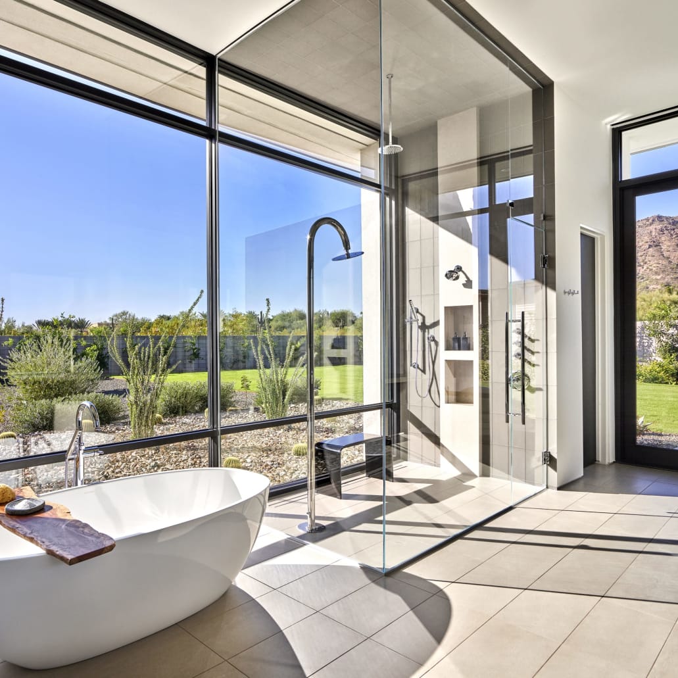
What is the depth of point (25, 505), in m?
2.191
